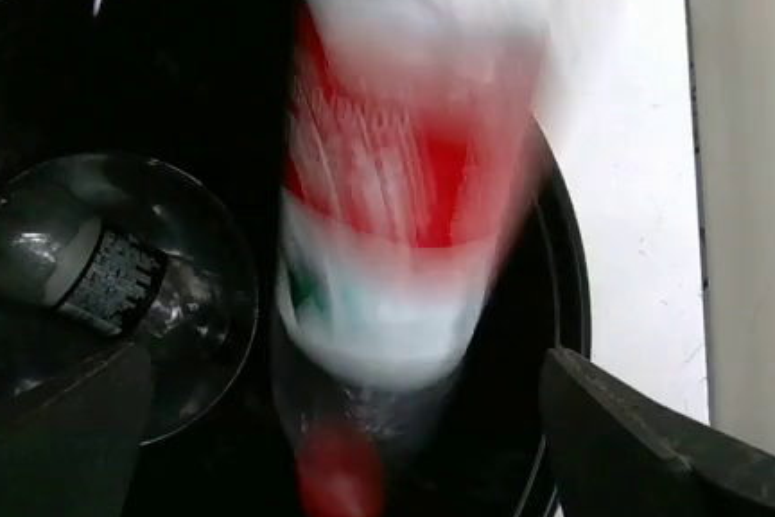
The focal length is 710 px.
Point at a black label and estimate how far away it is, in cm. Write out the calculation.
Location: (94, 273)
Opposite edges: (88, 325), (139, 245)
Span in the image = sqrt((139 - 88)**2 + (325 - 245)**2) = 95 px
Physical span ~ 5.0 cm
Depth = focal length * physical span / span in the image = 710 * 5.0 / 95 = 37.4 cm
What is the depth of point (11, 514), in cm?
9.4
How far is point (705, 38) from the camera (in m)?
0.71
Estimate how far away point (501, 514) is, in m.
0.25
